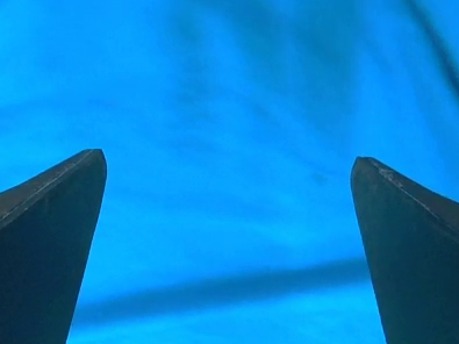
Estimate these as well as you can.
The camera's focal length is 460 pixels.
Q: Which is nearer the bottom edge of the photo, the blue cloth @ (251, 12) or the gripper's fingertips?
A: The gripper's fingertips are nearer the bottom of the photo than the blue cloth @ (251, 12).
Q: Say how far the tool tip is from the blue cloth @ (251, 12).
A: Measured at the fingertips, my distance to the blue cloth is 8.6 cm.
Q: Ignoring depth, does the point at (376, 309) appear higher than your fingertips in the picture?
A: No.
